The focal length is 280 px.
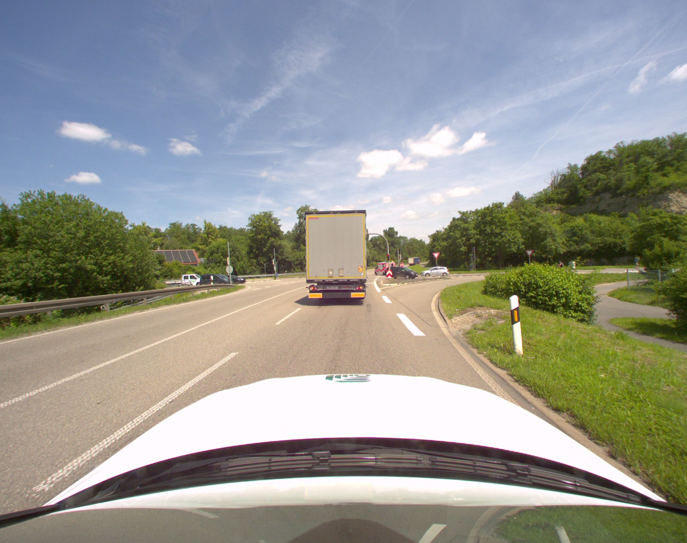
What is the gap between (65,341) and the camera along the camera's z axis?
6.30m

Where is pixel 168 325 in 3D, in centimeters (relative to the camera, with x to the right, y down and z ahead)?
(-505, 156, 800)

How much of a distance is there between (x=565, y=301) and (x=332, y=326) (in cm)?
760

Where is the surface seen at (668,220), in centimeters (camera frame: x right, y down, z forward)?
(5268, -807, 4441)

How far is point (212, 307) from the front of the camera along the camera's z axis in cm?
1206

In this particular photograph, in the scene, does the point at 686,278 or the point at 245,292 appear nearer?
the point at 686,278

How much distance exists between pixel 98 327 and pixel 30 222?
15.7m

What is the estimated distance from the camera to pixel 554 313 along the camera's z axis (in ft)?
29.3

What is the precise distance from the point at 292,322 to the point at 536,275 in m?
8.35

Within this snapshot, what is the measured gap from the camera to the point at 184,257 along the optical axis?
70043 mm

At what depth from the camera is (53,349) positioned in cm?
573

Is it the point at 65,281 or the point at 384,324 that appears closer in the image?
the point at 384,324

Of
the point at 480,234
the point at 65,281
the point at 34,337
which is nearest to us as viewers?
the point at 34,337

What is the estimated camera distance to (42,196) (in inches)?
721

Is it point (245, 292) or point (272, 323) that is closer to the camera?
point (272, 323)

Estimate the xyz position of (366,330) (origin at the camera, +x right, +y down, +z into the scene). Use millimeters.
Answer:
(580, 1459, 6955)

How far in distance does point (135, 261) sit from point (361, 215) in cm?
2039

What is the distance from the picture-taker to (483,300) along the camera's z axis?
999cm

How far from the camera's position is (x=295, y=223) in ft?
239

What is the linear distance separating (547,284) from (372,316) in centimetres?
591

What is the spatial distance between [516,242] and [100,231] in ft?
187

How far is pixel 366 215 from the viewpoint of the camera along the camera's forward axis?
11.4 metres

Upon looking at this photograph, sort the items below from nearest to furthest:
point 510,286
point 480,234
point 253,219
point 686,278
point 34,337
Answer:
1. point 34,337
2. point 510,286
3. point 686,278
4. point 480,234
5. point 253,219
